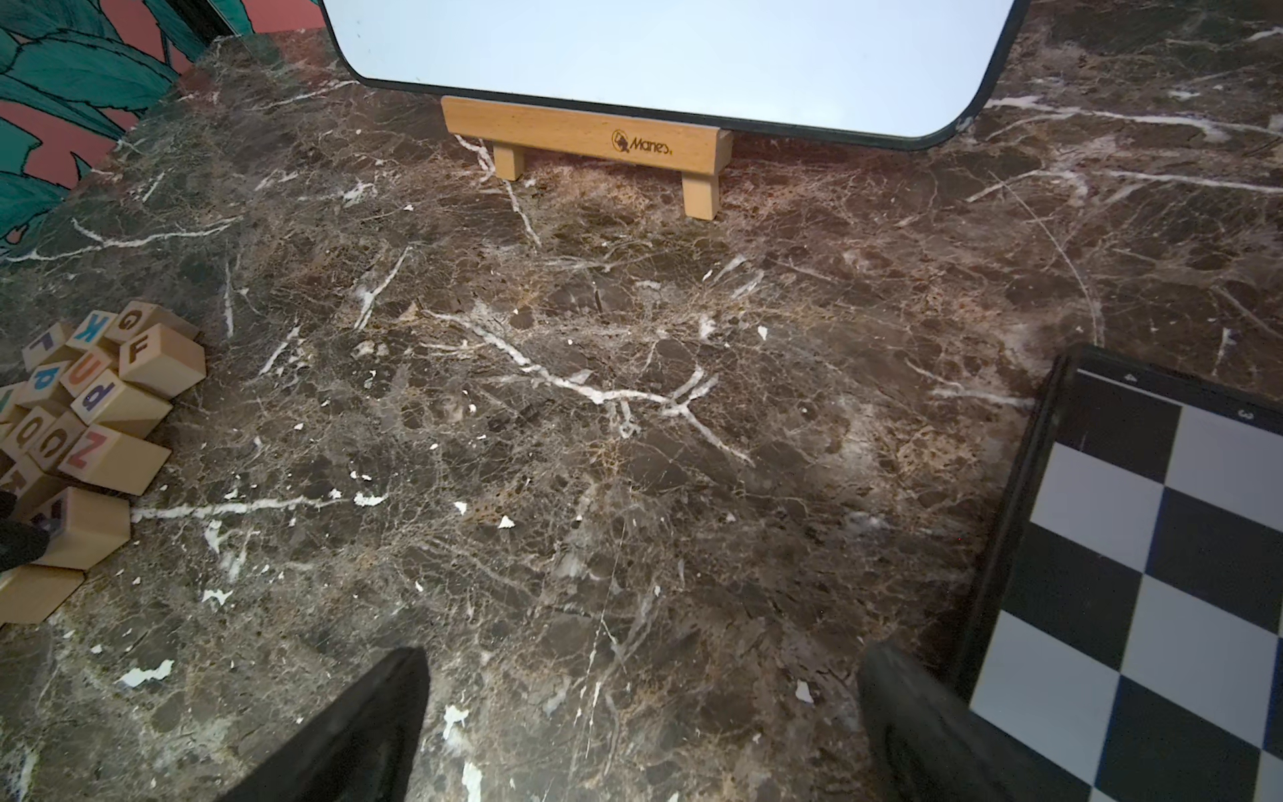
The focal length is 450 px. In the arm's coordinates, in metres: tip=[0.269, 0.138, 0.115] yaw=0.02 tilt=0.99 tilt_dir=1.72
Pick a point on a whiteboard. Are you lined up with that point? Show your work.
Whiteboard: at (848, 71)
Spot straight below the gripper: (685, 676)
Error right in the image ≈ 0.095 m
Error up in the image ≈ 0.230 m
Image right, in the arm's axes = (cos(yaw), sin(yaw)) = (cos(0.02), sin(0.02)) = (1.000, 0.020)
Image up, in the arm's axes = (-sin(yaw), cos(yaw)) = (-0.020, 1.000)
Move = error right × image right + error up × image up = 0.095 × (1.000, 0.020) + 0.230 × (-0.020, 1.000) = (0.090, 0.232) m
New position = tip + move = (0.269, 0.138) + (0.090, 0.232) = (0.359, 0.370) m
Length of the move = √(0.090² + 0.232²) = 0.249 m
Lined up (within 0.02 m)? 0.249 ≥ 0.02, so no
